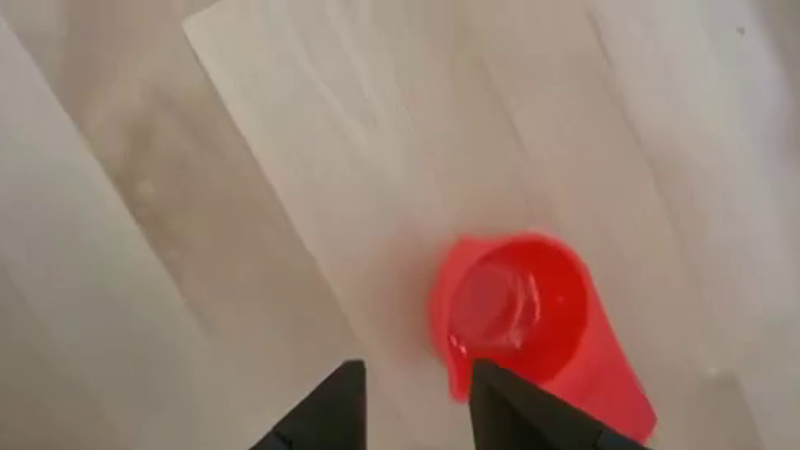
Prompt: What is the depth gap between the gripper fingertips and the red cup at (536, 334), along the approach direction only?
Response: Looks like 9.0 centimetres.

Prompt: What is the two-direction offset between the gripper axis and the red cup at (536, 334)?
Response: The gripper should go 5.4 centimetres to the right and 3.0 centimetres down.

